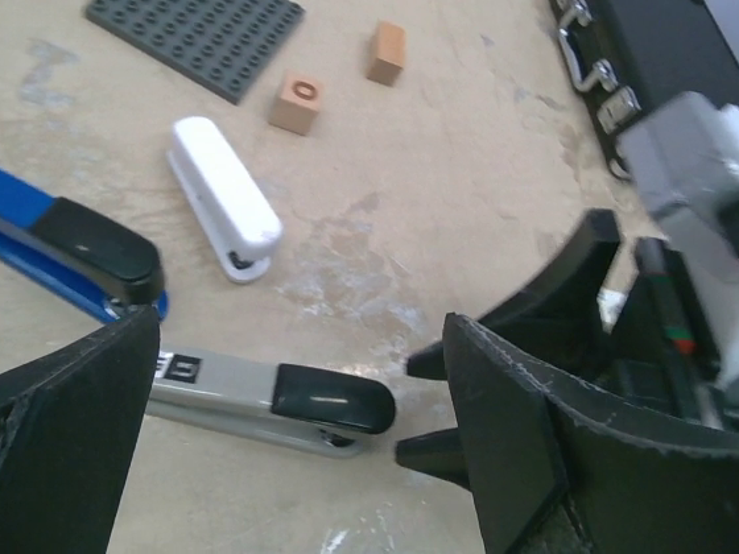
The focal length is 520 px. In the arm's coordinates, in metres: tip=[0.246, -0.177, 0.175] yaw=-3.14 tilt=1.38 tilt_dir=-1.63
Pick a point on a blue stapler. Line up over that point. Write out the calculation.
Blue stapler: at (75, 251)
Going straight down, the gripper lands at: (224, 412)
Error right in the picture ~ -0.080 m
Error up in the picture ~ 0.062 m
Picture right, in the arm's axes = (cos(yaw), sin(yaw)) = (cos(-3.14), sin(-3.14)) = (-1.000, -0.002)
Picture up, in the arm's axes = (-sin(yaw), cos(yaw)) = (0.002, -1.000)
Move = error right * picture right + error up * picture up = -0.080 * (-1.000, -0.002) + 0.062 * (0.002, -1.000) = (0.080, -0.062) m
Target = tip + move = (0.246, -0.177) + (0.080, -0.062) = (0.326, -0.239) m
Length of the move = sqrt(0.080**2 + (-0.062)**2) = 0.101 m
Lined up before moving (within 0.02 m)? 0.101 >= 0.02, so no
